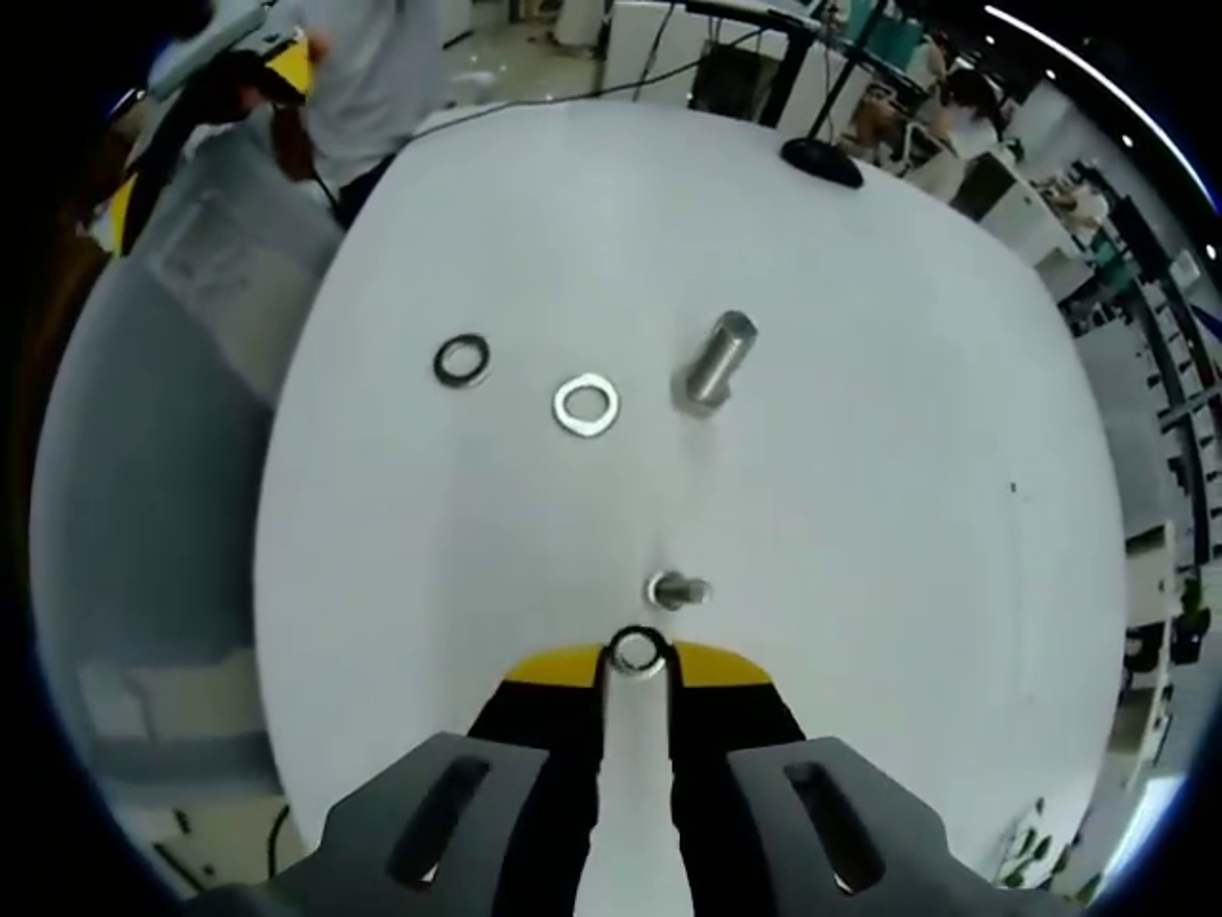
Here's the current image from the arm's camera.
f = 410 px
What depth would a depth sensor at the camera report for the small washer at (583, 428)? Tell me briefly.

Close to 205 mm.

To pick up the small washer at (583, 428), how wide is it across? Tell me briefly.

Maybe 34 mm.

